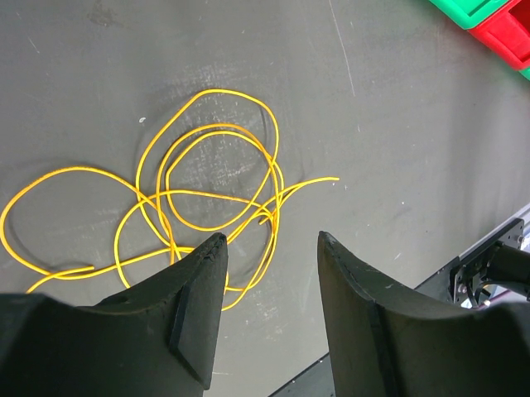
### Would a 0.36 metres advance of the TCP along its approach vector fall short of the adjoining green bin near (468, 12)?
Nope

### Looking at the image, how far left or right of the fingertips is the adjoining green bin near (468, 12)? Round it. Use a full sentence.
Centering the tool tip on the adjoining green bin near (468, 12) calls for a sideways translation of 0.17 metres right.

